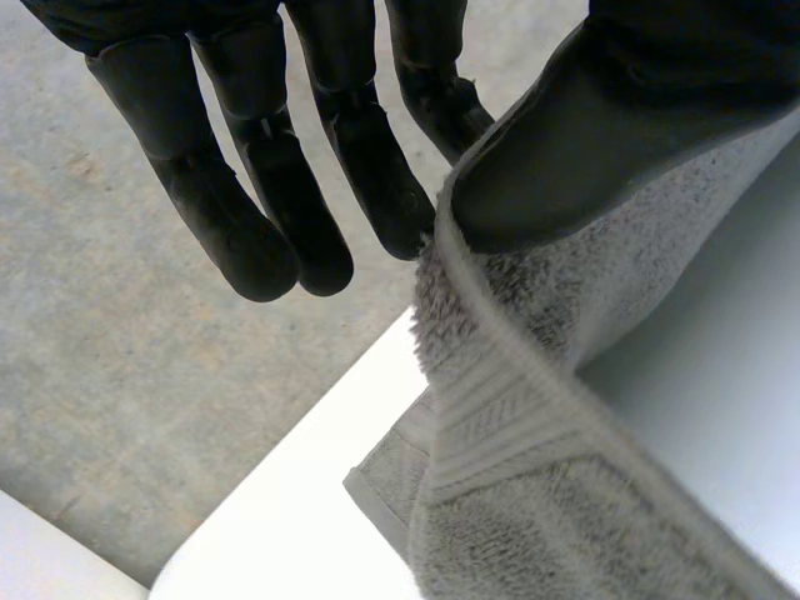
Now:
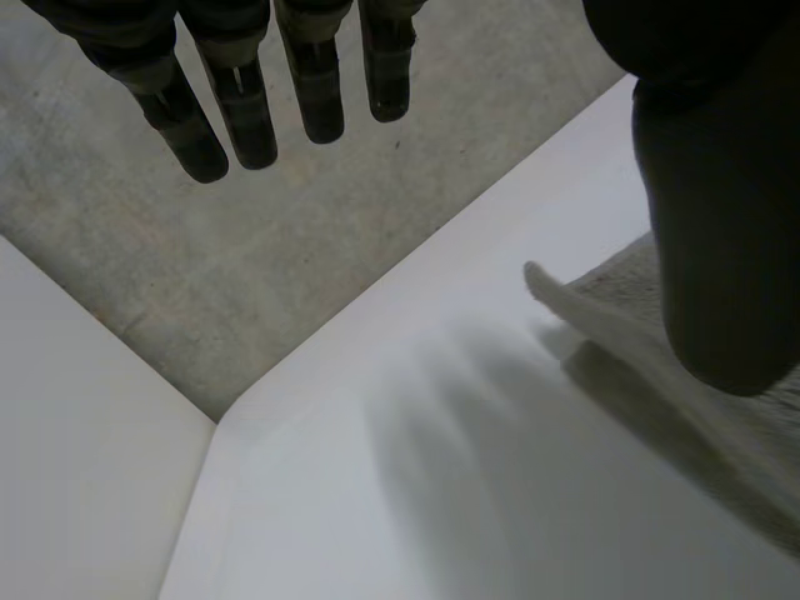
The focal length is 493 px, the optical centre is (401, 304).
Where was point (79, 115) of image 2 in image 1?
[22, 337]
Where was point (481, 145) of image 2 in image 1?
[358, 319]
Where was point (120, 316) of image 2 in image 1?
[54, 503]
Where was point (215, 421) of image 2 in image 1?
[147, 587]
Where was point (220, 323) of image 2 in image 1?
[150, 493]
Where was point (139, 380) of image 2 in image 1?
[75, 562]
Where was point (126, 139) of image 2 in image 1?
[64, 351]
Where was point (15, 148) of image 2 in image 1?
out of view
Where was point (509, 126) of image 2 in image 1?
[377, 303]
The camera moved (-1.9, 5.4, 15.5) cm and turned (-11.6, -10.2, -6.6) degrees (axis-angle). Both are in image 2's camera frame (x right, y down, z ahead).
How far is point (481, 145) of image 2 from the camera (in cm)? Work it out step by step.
Same point in image 1: (358, 319)
Lens distortion: small
With the camera's turn undone = (358, 319) rotated by (11.6, 10.2, 6.6) degrees = (451, 218)
Parallax in y = 218 − 145 = 73 px
Pixels from centre = 218 − 304 = -86 px
Depth = (focal length × move down − pixels from centre × move ahead) / parallax = (493 × 5.4 − (-86) × 15.5) / 73 = (2662.2 − (-1333)) / 73 = 3995.2 / 73 = 54.7 cm
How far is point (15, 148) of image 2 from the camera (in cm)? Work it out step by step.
Same point in image 1: out of view, so can't triangulate
Depth by eye ≈ 45.8 cm
